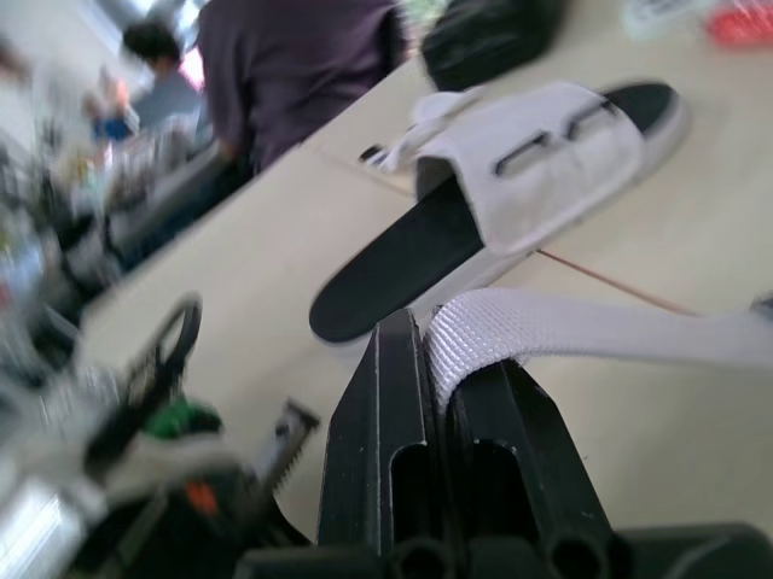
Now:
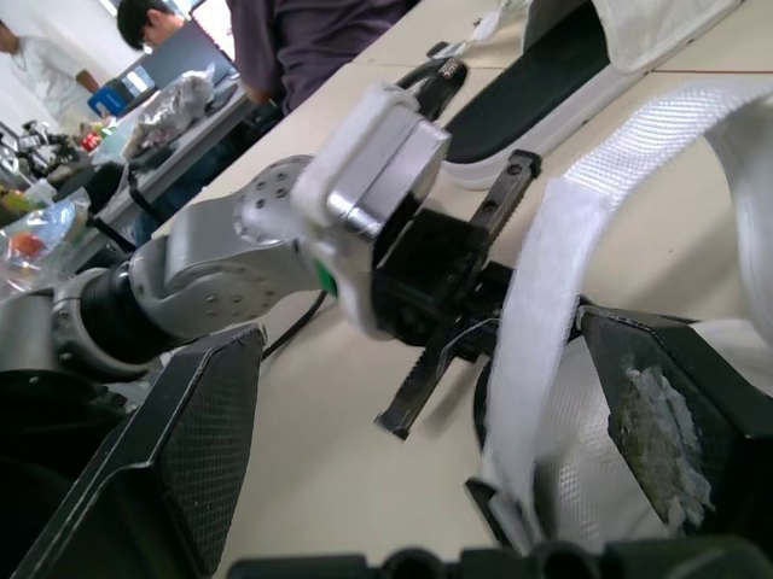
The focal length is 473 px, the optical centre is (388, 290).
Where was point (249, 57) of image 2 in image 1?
[220, 118]
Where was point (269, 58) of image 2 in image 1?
[240, 122]
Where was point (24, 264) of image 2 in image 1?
out of view
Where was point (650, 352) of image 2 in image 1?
on the gripper
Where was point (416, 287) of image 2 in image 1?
out of view
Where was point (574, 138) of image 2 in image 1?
hidden
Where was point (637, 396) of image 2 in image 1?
on the gripper
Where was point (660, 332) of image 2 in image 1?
on the gripper
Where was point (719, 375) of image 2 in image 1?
on the gripper
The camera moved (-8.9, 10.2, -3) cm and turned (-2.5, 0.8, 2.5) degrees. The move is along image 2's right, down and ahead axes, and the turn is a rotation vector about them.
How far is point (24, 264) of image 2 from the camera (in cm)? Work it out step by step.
In image 1: out of view, so can't triangulate
Depth by eye ~ 100.8 cm
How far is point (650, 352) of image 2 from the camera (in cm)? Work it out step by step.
In image 1: it moves with the camera, so can't triangulate
Depth by eye ~ 7.6 cm
